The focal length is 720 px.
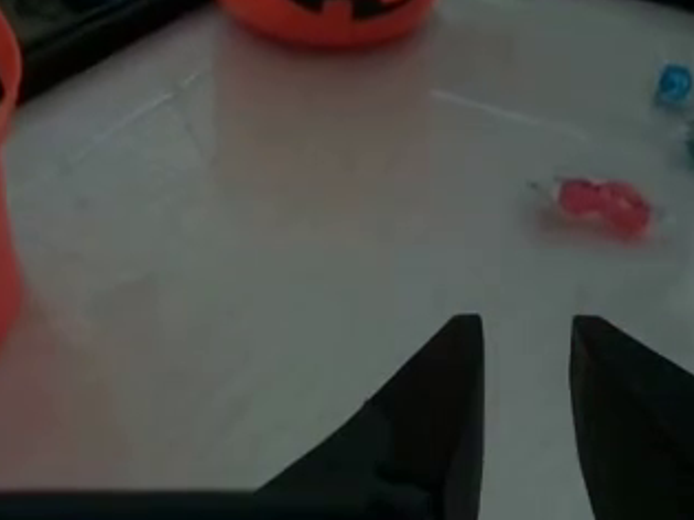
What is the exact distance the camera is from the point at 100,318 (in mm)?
283

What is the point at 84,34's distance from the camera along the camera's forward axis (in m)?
0.420

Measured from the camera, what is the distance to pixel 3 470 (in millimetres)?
238

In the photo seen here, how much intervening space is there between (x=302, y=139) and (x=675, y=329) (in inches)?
8.04

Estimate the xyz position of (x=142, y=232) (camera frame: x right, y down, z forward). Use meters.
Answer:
(-0.085, -0.012, 0.319)

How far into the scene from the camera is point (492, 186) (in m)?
0.347

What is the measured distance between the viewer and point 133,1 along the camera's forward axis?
456 mm

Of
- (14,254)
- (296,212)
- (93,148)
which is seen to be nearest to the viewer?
(14,254)

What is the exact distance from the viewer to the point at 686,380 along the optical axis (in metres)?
0.078

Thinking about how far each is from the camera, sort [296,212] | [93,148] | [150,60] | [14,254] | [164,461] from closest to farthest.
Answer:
1. [164,461]
2. [14,254]
3. [296,212]
4. [93,148]
5. [150,60]

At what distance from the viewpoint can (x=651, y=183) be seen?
0.351 metres

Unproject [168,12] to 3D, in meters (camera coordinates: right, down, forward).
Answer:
(-0.110, -0.156, 0.465)

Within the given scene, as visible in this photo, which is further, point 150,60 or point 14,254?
point 150,60

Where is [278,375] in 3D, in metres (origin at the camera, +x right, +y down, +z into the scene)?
(-0.023, 0.041, 0.263)

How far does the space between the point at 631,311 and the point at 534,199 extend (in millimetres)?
80

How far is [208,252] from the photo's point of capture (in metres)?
0.310

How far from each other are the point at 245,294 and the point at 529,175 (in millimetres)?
156

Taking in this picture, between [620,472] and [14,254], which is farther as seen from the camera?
[14,254]

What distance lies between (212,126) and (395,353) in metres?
0.175

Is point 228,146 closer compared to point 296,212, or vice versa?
point 296,212

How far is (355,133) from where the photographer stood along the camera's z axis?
0.379 meters

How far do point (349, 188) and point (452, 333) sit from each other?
0.250 m
